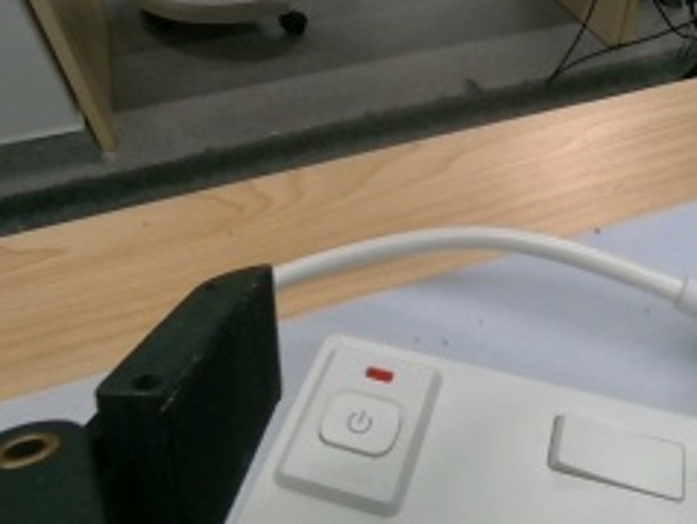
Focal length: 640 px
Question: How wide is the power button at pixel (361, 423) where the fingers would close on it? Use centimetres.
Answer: Maybe 1.7 centimetres.

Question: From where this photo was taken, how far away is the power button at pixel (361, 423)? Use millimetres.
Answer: Approximately 147 millimetres.

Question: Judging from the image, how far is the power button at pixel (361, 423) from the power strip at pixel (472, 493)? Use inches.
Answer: Looks like 1.2 inches.

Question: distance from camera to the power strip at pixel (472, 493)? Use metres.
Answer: Estimated at 0.139 metres.

